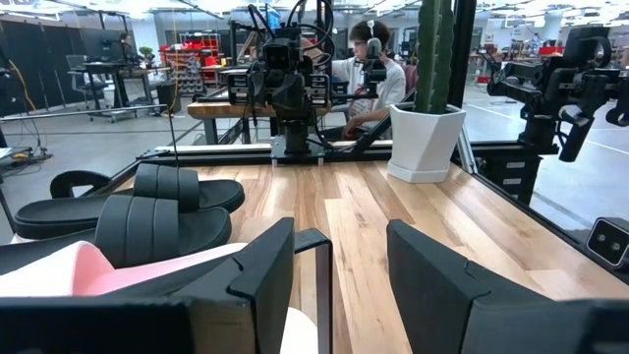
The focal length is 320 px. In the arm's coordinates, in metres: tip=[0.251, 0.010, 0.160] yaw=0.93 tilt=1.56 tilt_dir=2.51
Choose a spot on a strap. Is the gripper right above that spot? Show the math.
Strap: pixel (136, 241)
Going straight down, the gripper lands: below the picture
Gap right in the picture ≈ -0.179 m
Gap up in the picture ≈ 0.153 m
Picture right, in the arm's axes = (cos(yaw), sin(yaw)) = (cos(0.93), sin(0.93)) = (0.598, 0.802)
Picture up, in the arm's axes = (-sin(yaw), cos(yaw)) = (-0.802, 0.598)
Move = gap right × picture right + gap up × picture up = -0.179 × (0.598, 0.802) + 0.153 × (-0.802, 0.598) = (-0.230, -0.052) m
Target = tip + move = (0.251, 0.010) + (-0.230, -0.052) = (0.021, -0.042) m
Length of the move = √((-0.230)² + (-0.052)²) = 0.236 m
Lined up (within 0.02 m)? 0.236 ≥ 0.02, so no
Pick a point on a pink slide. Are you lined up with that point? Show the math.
Pink slide: pixel (73, 273)
Going straight down, the gripper lands: below the picture
Gap right in the picture ≈ -0.180 m
Gap up in the picture ≈ 0.082 m
Picture right, in the arm's axes = (cos(yaw), sin(yaw)) = (cos(0.93), sin(0.93)) = (0.598, 0.802)
Picture up, in the arm's axes = (-sin(yaw), cos(yaw)) = (-0.802, 0.598)
Move = gap right × picture right + gap up × picture up = -0.180 × (0.598, 0.802) + 0.082 × (-0.802, 0.598) = (-0.173, -0.095) m
Target = tip + move = (0.251, 0.010) + (-0.173, -0.095) = (0.078, -0.085) m
Length of the move = √((-0.173)² + (-0.095)²) = 0.197 m
Lined up (within 0.02 m)? 0.197 ≥ 0.02, so no
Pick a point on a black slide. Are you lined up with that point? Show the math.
Black slide: pixel (51, 217)
Going straight down, the gripper lands: below the picture
Gap right in the picture ≈ -0.311 m
Gap up in the picture ≈ 0.216 m
Picture right, in the arm's axes = (cos(yaw), sin(yaw)) = (cos(0.93), sin(0.93)) = (0.598, 0.802)
Picture up, in the arm's axes = (-sin(yaw), cos(yaw)) = (-0.802, 0.598)
Move = gap right × picture right + gap up × picture up = -0.311 × (0.598, 0.802) + 0.216 × (-0.802, 0.598) = (-0.359, -0.120) m
Target = tip + move = (0.251, 0.010) + (-0.359, -0.120) = (-0.108, -0.110) m
Length of the move = √((-0.359)² + (-0.120)²) = 0.379 m
Lined up (within 0.02 m)? 0.379 ≥ 0.02, so no
